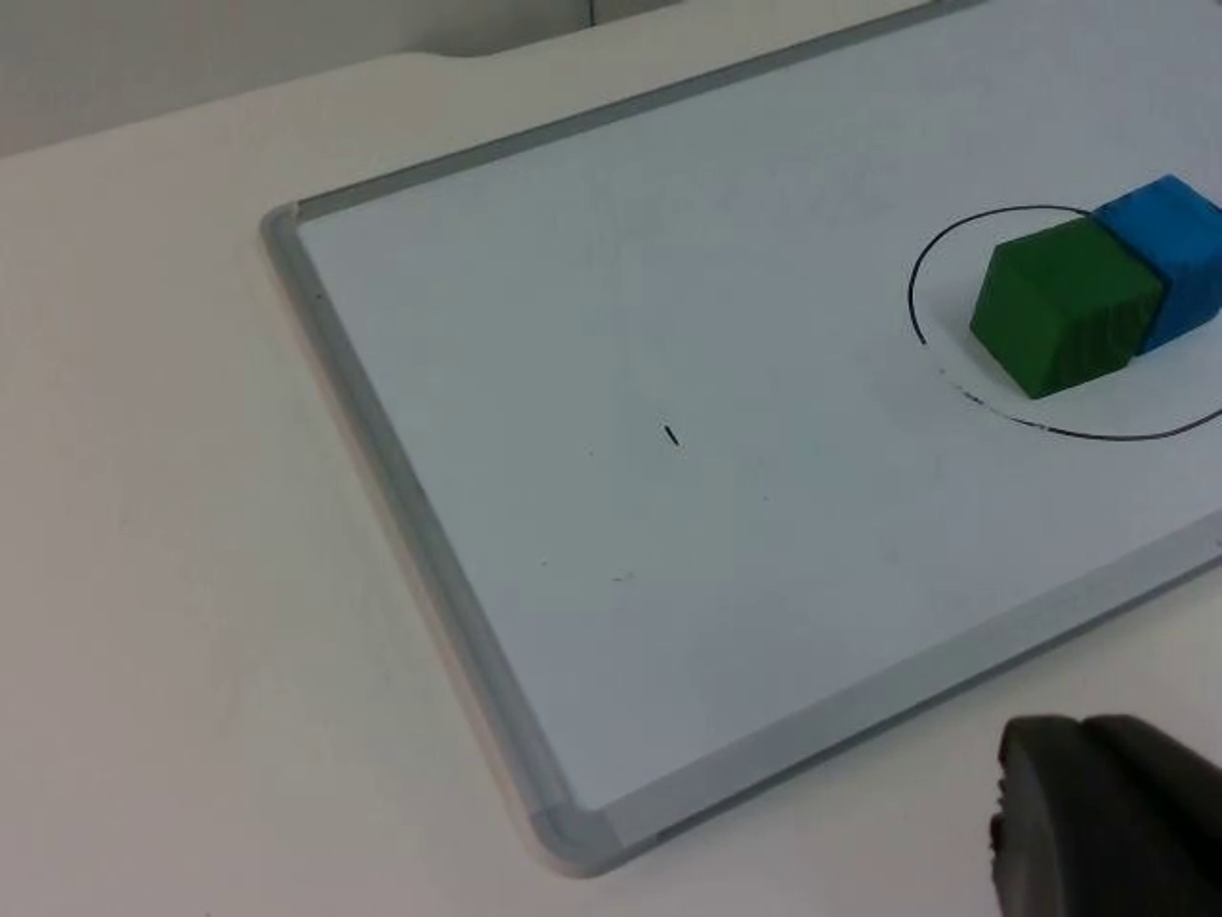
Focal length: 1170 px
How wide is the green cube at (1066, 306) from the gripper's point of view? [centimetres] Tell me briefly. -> Around 7.6cm across.
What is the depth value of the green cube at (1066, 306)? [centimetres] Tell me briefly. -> 47.2cm.
